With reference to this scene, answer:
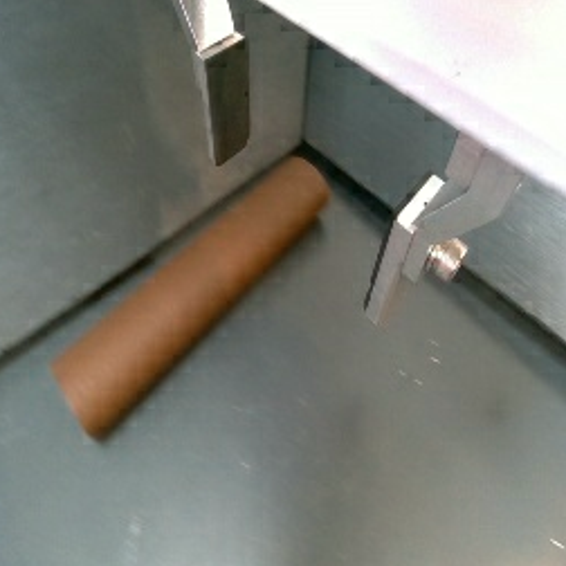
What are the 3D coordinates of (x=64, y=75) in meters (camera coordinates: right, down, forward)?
(-0.108, -0.077, 0.169)

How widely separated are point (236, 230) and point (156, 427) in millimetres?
80

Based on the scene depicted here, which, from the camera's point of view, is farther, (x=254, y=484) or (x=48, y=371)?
(x=48, y=371)

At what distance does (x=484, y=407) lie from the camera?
15.5cm

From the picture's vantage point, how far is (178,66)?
197 millimetres

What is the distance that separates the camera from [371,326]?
0.579 ft

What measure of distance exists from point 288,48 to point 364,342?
15.7 centimetres

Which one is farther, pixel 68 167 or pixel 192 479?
pixel 68 167

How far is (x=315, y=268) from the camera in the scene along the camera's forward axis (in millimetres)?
196

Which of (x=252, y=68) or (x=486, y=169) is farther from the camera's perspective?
(x=252, y=68)

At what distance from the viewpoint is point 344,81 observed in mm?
228

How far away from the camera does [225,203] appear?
0.713 ft

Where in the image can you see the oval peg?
[192, 293]

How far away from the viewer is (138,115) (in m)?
0.186

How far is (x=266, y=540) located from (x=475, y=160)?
116mm

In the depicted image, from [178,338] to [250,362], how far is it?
34 mm

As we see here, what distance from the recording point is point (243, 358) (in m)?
0.167

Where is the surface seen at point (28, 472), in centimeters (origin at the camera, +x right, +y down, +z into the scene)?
(-10.4, 5.8, 13.9)
